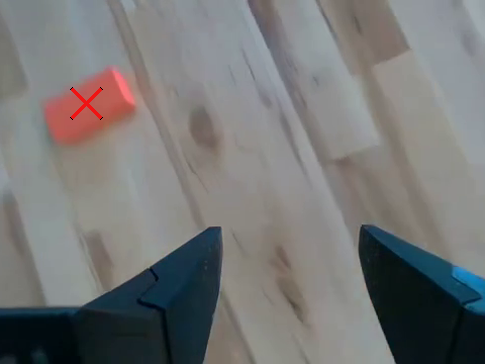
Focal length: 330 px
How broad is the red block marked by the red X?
35 mm
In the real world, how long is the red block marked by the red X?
65 mm
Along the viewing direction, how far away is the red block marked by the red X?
231 mm
